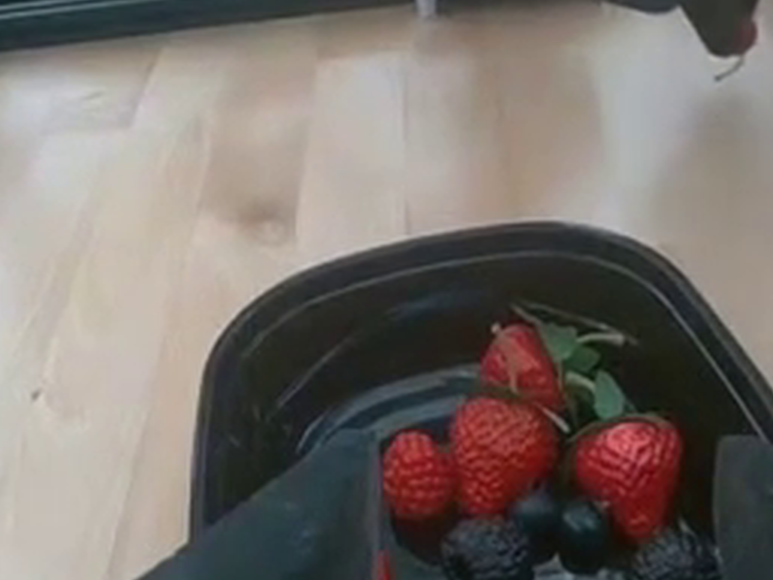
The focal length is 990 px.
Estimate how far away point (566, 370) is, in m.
0.306
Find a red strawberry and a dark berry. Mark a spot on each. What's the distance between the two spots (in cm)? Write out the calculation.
Red strawberry: pixel (499, 430), depth ≈ 28.9 cm
Dark berry: pixel (487, 545), depth ≈ 26.8 cm
Gap in the image plane ≈ 3.0 cm
Depth gap = 28.9 − 26.8 = 2.1 cm
Total distance = √(gap in the image plane² + depth gap²) = √(3.0² + 2.1²) = 3.7 cm
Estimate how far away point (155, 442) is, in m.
0.342
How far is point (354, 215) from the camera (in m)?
0.428
